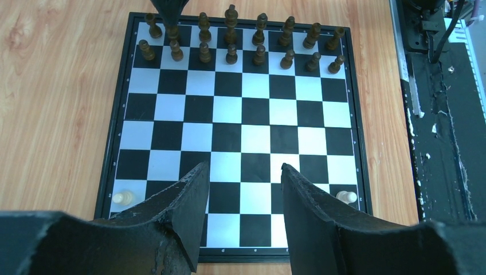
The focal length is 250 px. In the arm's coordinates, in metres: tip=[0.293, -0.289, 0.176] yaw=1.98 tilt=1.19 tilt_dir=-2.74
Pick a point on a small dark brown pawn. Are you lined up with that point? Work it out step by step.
Small dark brown pawn: at (334, 66)
Where the gripper would land if lowered vertically: (241, 192)
Error right in the image ~ 0.122 m
Error up in the image ~ 0.166 m
Image right, in the arm's axes = (cos(yaw), sin(yaw)) = (cos(1.98), sin(1.98)) = (-0.398, 0.917)
Image up, in the arm's axes = (-sin(yaw), cos(yaw)) = (-0.917, -0.398)
Move = error right * image right + error up * image up = 0.122 * (-0.398, 0.917) + 0.166 * (-0.917, -0.398) = (-0.201, 0.046) m
Target = tip + move = (0.293, -0.289) + (-0.201, 0.046) = (0.092, -0.243) m
Length of the move = sqrt((-0.201)**2 + 0.046**2) = 0.206 m
Lined up (within 0.02 m)? 0.206 >= 0.02, so no
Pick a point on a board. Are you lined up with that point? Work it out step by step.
Board: at (245, 117)
Where the gripper would land if lowered vertically: (241, 192)
Error right in the image ~ 0.004 m
Error up in the image ~ 0.092 m
Image right, in the arm's axes = (cos(yaw), sin(yaw)) = (cos(1.98), sin(1.98)) = (-0.398, 0.917)
Image up, in the arm's axes = (-sin(yaw), cos(yaw)) = (-0.917, -0.398)
Move = error right * image right + error up * image up = 0.004 * (-0.398, 0.917) + 0.092 * (-0.917, -0.398) = (-0.086, -0.033) m
Target = tip + move = (0.293, -0.289) + (-0.086, -0.033) = (0.207, -0.322) m
Length of the move = sqrt((-0.086)**2 + (-0.033)**2) = 0.092 m
Lined up (within 0.02 m)? 0.092 >= 0.02, so no
